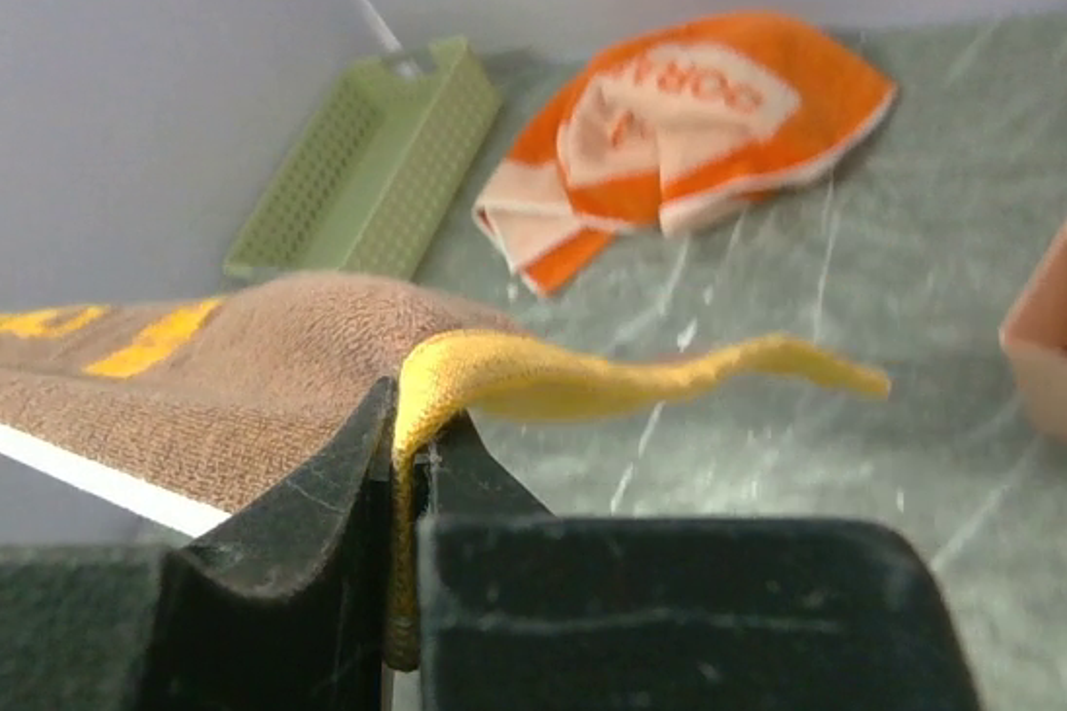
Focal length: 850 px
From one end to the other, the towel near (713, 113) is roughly 0.342 metres.
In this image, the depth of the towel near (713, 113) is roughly 0.592 metres.
